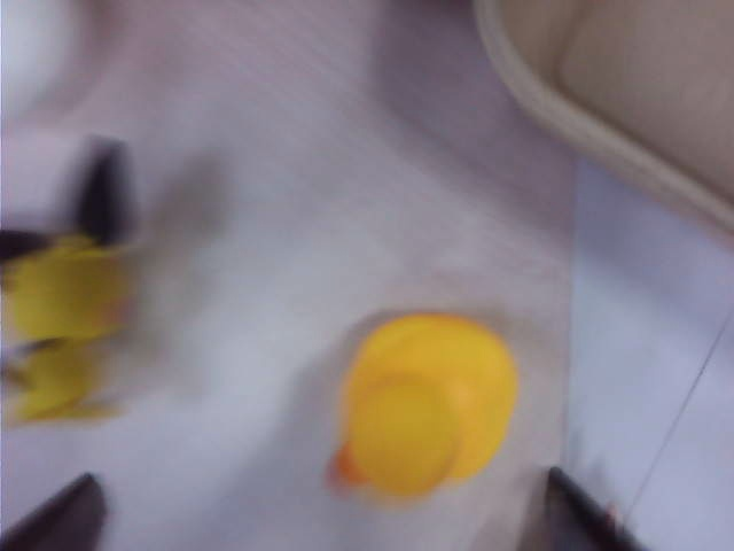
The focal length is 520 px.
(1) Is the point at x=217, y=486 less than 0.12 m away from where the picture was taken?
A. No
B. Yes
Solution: A. No
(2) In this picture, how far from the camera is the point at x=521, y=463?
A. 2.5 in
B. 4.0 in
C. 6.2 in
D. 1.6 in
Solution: C. 6.2 in
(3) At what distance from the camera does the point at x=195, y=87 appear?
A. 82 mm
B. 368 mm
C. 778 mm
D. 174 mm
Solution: D. 174 mm
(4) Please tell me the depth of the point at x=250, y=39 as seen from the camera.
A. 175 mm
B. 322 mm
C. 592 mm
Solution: A. 175 mm
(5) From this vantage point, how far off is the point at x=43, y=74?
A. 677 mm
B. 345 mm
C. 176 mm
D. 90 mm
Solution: C. 176 mm
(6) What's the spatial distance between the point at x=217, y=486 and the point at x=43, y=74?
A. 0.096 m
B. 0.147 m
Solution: B. 0.147 m
